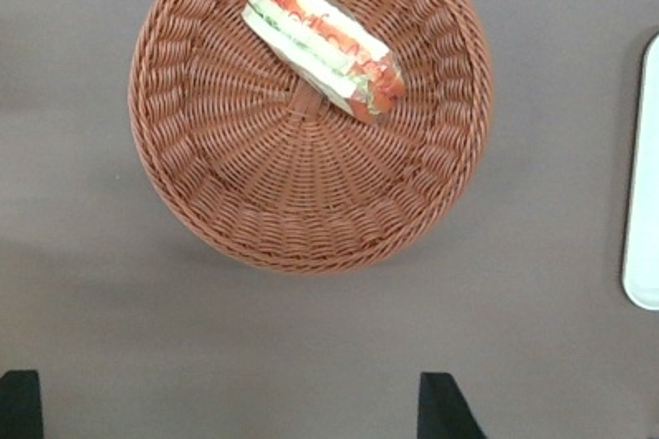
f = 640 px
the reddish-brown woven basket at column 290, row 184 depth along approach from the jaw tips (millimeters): 415
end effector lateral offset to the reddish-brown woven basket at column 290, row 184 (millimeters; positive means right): 22
